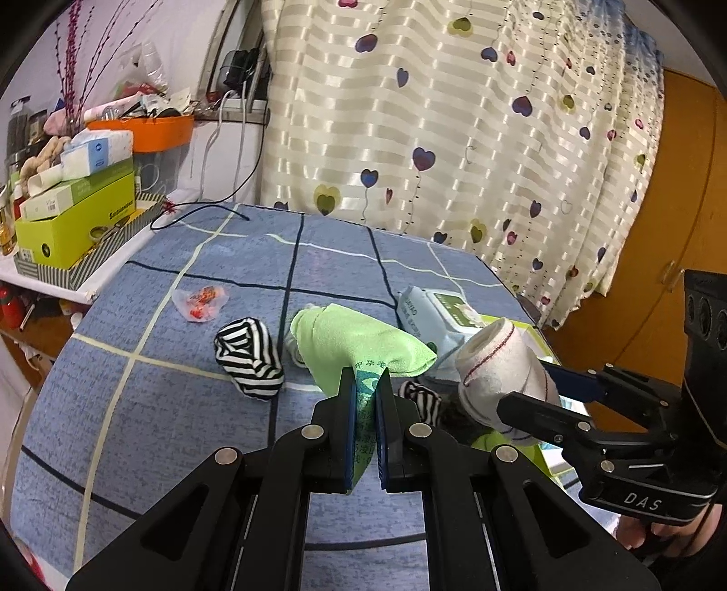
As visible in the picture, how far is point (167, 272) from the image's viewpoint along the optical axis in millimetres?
334

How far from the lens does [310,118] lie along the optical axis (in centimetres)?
53.2

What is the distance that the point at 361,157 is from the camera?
59.1 centimetres

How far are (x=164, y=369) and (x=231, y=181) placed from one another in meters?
0.602

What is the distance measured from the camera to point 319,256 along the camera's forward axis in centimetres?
49.2

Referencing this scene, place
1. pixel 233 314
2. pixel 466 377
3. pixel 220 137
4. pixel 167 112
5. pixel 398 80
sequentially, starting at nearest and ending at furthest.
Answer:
pixel 466 377 → pixel 233 314 → pixel 167 112 → pixel 398 80 → pixel 220 137

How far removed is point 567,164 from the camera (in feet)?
2.168

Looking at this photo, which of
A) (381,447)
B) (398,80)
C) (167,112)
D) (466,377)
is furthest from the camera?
(398,80)

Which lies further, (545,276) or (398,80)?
(545,276)

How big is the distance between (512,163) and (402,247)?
43.5cm

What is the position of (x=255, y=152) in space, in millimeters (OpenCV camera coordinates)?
(-279, -401, 616)

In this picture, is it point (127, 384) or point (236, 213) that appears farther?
point (236, 213)

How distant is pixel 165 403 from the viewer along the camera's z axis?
0.203 meters

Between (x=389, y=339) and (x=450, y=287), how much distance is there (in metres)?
0.453

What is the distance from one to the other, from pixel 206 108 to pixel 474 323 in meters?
0.759

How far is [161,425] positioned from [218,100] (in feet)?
2.454

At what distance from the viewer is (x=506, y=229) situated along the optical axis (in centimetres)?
79.7

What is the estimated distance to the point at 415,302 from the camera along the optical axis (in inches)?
14.98

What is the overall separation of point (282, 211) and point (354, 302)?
1.107 feet

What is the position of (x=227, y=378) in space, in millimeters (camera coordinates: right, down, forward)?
(-133, 72, 251)

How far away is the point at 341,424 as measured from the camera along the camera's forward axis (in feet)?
0.273

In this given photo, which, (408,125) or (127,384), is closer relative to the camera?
(127,384)

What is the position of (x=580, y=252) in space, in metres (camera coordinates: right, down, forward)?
(0.844, -0.206, 0.825)
